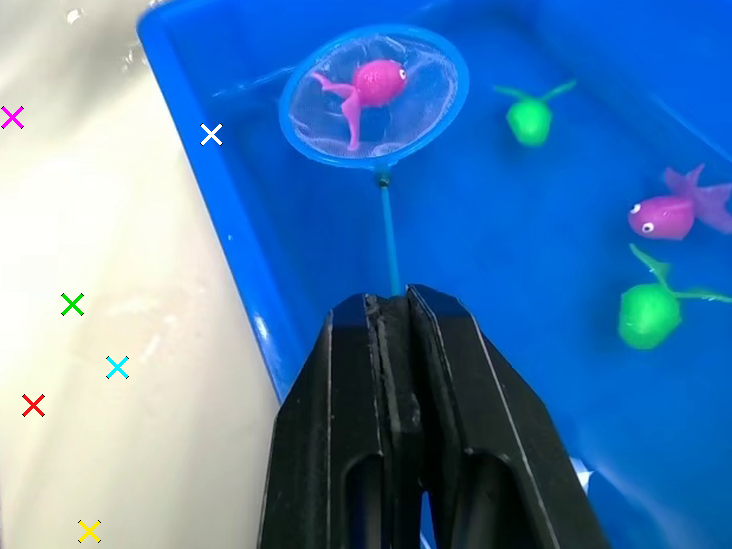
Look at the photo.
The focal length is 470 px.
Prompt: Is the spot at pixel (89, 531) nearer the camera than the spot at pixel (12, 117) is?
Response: yes

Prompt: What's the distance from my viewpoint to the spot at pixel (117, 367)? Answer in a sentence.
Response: From the lens, the spot at pixel (117, 367) is about 203 mm away.

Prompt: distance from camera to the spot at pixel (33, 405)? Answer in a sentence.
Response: Measured from the camera, the spot at pixel (33, 405) is 197 mm away.

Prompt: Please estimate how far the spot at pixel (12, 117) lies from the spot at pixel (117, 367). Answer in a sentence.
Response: The 3D distance between the spot at pixel (12, 117) and the spot at pixel (117, 367) comes to 207 mm.

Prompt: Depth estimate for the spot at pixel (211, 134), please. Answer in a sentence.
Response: Looking through the camera, the spot at pixel (211, 134) is about 180 mm away.

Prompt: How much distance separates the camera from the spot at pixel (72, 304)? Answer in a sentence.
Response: The range from the camera to the spot at pixel (72, 304) is 219 mm.

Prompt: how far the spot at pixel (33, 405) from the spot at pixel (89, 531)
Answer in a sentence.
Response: Measured point to point, the spot at pixel (33, 405) and the spot at pixel (89, 531) are 62 mm apart.

